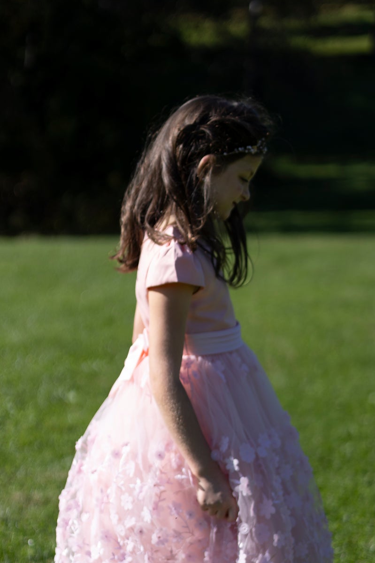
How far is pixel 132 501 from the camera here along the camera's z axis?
2137 mm

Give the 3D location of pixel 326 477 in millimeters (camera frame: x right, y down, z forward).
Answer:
(683, 961, 4143)

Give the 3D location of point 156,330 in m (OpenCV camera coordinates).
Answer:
(-0.07, 0.12, 2.10)

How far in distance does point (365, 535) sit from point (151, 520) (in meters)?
1.70

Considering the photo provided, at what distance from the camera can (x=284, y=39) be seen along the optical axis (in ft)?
86.1

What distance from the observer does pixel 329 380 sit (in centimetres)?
585

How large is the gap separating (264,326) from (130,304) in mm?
1277

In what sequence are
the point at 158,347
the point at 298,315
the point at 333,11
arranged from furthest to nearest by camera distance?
1. the point at 333,11
2. the point at 298,315
3. the point at 158,347

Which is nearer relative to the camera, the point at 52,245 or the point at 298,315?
the point at 298,315

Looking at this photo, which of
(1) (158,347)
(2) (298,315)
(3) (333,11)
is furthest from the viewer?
(3) (333,11)

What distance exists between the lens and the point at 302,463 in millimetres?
2306

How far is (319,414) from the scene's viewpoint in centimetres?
512

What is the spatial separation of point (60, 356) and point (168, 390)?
401 cm

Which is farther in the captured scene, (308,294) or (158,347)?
(308,294)

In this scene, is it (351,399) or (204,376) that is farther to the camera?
(351,399)

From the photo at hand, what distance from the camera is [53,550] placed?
322cm

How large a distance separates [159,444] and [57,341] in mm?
4328

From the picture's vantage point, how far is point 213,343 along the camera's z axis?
2266mm

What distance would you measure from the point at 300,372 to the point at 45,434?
216cm

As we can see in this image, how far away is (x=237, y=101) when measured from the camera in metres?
2.34

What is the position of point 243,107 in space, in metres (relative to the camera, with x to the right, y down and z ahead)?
(0.15, -0.46, 2.29)

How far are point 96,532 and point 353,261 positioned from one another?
9.61m

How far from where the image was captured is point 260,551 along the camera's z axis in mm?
2064
